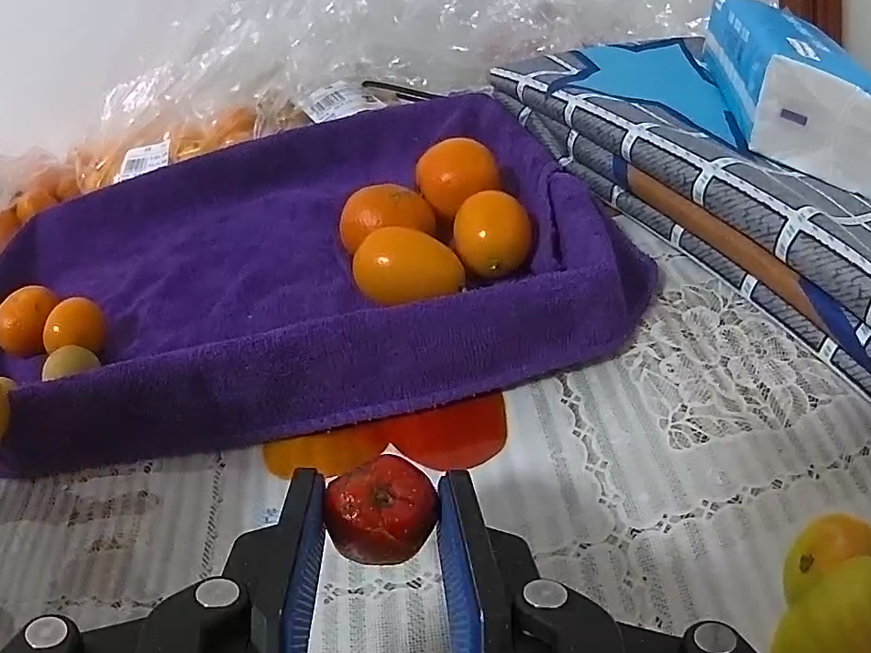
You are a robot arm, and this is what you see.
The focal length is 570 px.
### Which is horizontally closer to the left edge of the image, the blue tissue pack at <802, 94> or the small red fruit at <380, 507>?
The small red fruit.

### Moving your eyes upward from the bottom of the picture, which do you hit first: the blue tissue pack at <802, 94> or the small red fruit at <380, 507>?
The small red fruit.

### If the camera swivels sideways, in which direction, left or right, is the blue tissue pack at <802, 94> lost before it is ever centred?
Left.

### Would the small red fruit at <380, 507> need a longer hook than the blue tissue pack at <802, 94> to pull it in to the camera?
No.

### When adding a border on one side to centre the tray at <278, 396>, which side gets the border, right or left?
Left.

